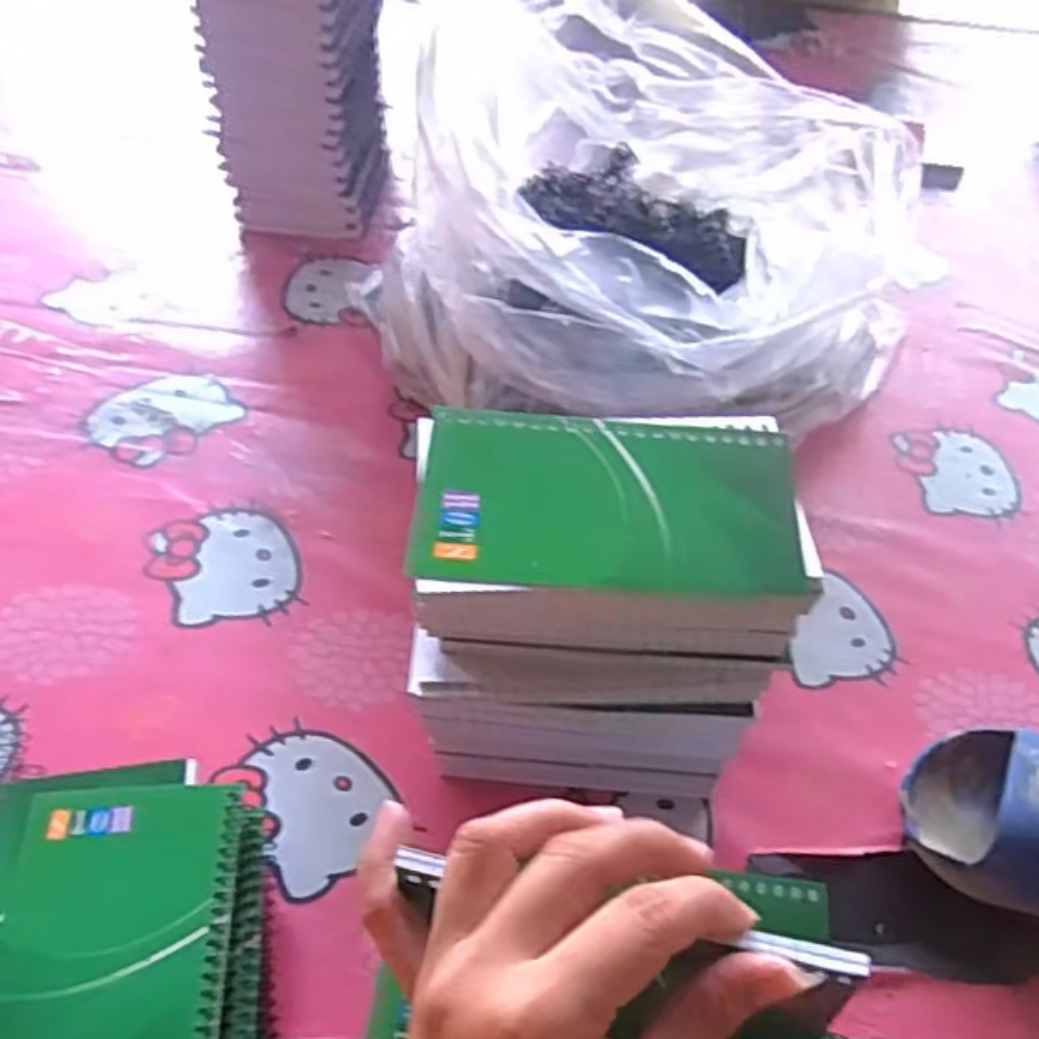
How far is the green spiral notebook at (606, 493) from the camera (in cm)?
34.1
